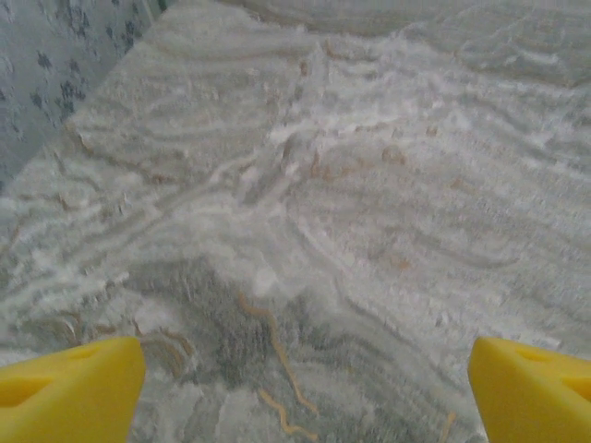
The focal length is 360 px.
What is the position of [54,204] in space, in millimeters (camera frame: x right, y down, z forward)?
(-148, -11, 216)

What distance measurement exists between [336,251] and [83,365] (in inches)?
4.91

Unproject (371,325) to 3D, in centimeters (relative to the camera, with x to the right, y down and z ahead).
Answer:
(3.1, 4.5, 15.9)

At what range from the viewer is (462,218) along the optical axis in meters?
0.188

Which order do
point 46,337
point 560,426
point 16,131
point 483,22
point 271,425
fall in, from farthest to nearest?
point 483,22 > point 16,131 > point 46,337 > point 271,425 > point 560,426

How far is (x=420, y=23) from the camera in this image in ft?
1.024

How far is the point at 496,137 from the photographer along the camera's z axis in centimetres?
22.2

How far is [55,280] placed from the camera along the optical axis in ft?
0.604

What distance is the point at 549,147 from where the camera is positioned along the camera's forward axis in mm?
213

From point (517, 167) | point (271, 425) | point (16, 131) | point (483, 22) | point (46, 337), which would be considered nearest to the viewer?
point (271, 425)

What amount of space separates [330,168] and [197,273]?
0.318ft

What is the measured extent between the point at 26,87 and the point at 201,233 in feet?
0.728

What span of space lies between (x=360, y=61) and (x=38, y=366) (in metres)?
0.280

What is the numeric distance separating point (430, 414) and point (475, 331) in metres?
0.040

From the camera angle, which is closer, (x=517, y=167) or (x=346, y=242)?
(x=346, y=242)

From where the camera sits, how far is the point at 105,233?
200 mm

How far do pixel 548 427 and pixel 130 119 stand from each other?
281 mm

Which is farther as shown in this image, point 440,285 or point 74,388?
point 440,285

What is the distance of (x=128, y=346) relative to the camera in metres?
0.090

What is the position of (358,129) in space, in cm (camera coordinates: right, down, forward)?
(3.8, -6.0, 23.5)

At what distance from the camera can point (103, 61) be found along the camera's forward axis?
359 mm

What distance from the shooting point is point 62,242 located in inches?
7.83

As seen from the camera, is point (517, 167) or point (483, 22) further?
point (483, 22)
